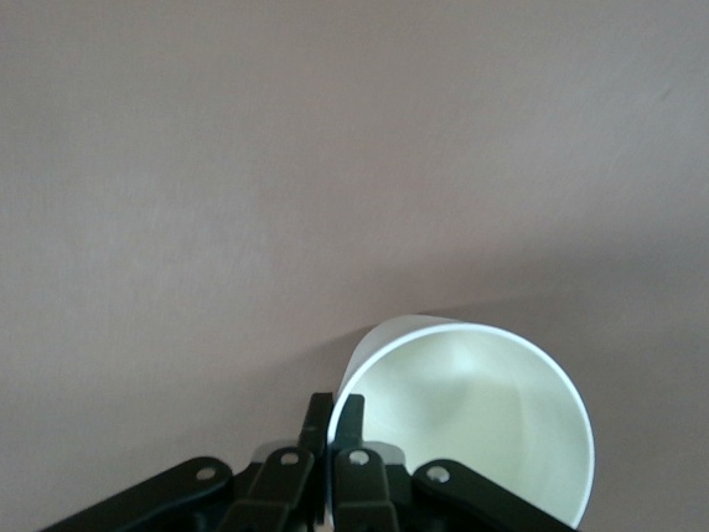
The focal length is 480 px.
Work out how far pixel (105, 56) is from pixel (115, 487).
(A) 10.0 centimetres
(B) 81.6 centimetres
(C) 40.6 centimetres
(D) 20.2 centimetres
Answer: D
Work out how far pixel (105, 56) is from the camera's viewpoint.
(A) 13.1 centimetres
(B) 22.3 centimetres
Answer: B
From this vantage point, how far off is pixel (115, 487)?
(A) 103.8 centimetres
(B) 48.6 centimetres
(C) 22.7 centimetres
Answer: C
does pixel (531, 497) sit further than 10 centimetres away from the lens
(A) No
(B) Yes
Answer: B
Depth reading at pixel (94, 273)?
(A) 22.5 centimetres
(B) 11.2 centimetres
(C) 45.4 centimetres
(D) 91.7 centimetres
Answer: A
